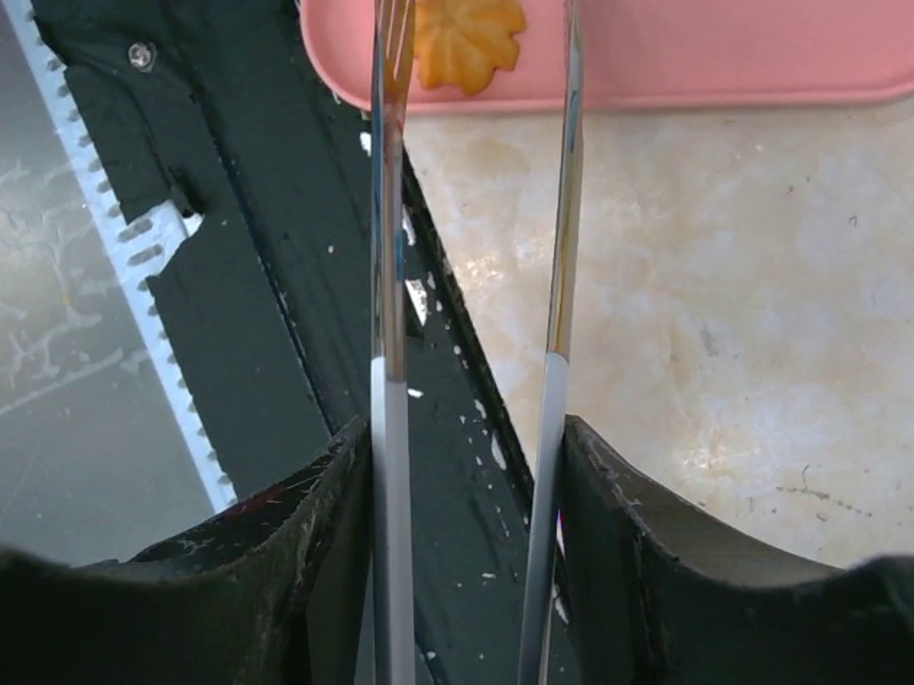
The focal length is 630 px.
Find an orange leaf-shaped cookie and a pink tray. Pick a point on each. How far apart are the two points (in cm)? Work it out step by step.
Orange leaf-shaped cookie: pixel (467, 20), depth: about 21.3 cm
Pink tray: pixel (684, 48), depth: about 20.6 cm
Gap across the image: about 7.3 cm
Depth gap = 21.3 - 20.6 = 0.7 cm
Distance = sqrt(gap across the image^2 + depth gap^2) = sqrt(7.3^2 + 0.7^2) = 7.3 cm
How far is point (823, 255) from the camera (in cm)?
20.8
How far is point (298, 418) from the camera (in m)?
0.250
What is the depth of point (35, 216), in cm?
26.3
